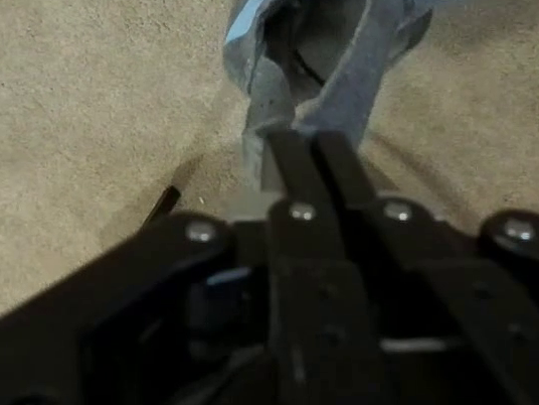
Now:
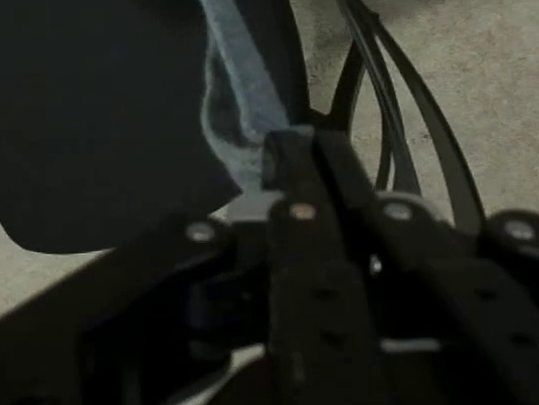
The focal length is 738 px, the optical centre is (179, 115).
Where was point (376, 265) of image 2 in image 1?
on the gripper
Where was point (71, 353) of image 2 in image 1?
on the gripper
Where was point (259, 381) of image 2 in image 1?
on the gripper
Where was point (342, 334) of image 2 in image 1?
on the gripper
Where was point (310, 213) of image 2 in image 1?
on the gripper
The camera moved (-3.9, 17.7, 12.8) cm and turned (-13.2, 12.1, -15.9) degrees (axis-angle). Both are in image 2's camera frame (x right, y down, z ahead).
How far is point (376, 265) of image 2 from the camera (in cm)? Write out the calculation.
Match in image 1: it moves with the camera, so can't triangulate
Depth by eye ≈ 12.2 cm
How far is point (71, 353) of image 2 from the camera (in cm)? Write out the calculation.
Match in image 1: it moves with the camera, so can't triangulate
Depth by eye ≈ 9.3 cm
